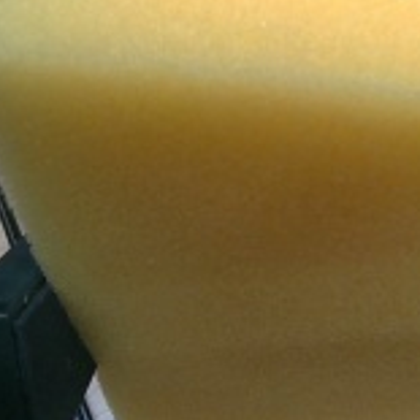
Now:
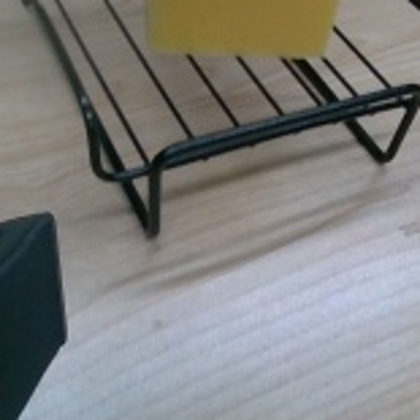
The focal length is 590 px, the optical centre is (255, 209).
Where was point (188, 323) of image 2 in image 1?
out of view
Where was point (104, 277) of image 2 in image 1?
out of view
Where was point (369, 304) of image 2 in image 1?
out of view
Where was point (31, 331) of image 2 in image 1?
on the gripper
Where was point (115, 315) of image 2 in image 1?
out of view
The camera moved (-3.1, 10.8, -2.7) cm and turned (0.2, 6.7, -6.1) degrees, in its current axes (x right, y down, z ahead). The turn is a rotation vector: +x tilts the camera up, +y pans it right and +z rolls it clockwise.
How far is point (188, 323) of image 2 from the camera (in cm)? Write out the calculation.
Match in image 1: out of view, so can't triangulate
Depth by eye ≈ 19.1 cm
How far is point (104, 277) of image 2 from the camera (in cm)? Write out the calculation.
Match in image 1: out of view, so can't triangulate
Depth by eye ≈ 19.6 cm
